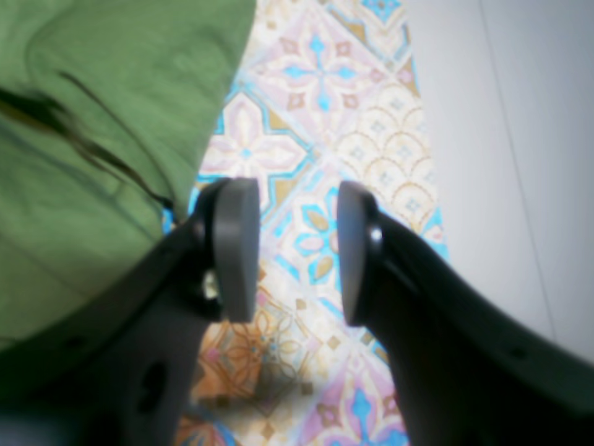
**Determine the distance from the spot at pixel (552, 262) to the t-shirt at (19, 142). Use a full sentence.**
From the spot at pixel (552, 262) to the t-shirt at (19, 142) it is 381 millimeters.

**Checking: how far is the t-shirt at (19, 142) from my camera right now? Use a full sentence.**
As far as I can tell, the t-shirt at (19, 142) is 184 millimeters from the camera.

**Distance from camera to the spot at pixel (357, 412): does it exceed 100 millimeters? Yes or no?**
Yes.

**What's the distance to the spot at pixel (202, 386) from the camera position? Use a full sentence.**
In camera coordinates, the spot at pixel (202, 386) has a depth of 202 millimeters.

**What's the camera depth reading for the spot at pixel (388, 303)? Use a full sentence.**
The distance between the lens and the spot at pixel (388, 303) is 85 millimeters.

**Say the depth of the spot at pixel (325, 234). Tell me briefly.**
The depth of the spot at pixel (325, 234) is 238 millimeters.

